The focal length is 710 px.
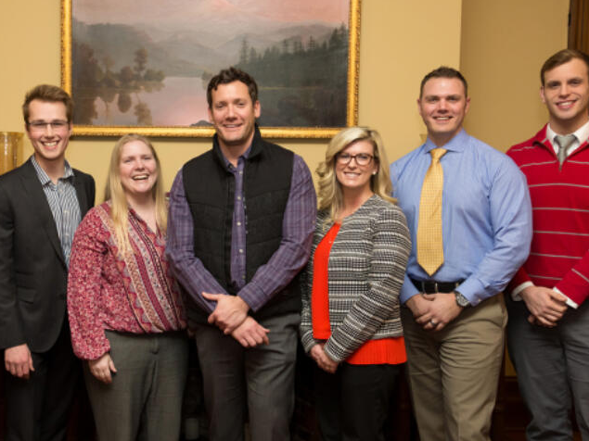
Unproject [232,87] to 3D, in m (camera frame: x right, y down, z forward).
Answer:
(-0.23, -0.48, 2.58)

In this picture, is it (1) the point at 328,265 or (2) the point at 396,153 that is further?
(2) the point at 396,153

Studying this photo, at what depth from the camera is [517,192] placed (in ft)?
9.09

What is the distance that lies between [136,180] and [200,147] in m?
1.49

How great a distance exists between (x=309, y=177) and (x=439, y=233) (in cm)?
53

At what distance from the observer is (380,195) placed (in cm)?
265

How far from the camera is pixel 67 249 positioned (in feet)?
9.01

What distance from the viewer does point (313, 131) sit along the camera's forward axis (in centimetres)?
413

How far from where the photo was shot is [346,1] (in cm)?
411

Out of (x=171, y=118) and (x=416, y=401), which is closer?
(x=416, y=401)

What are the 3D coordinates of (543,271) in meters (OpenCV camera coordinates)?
(0.95, 0.20, 2.94)

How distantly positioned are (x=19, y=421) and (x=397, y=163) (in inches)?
72.5

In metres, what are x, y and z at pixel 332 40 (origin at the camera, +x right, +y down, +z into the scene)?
(0.20, -1.01, 4.12)

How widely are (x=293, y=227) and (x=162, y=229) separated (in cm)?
51

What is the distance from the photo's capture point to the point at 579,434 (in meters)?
4.64

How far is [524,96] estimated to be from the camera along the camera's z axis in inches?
180

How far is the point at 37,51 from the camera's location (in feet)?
12.7

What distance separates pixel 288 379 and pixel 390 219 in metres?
0.69

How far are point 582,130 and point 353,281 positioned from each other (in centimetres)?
112

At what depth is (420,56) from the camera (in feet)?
13.6

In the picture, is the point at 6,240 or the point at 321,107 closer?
the point at 6,240
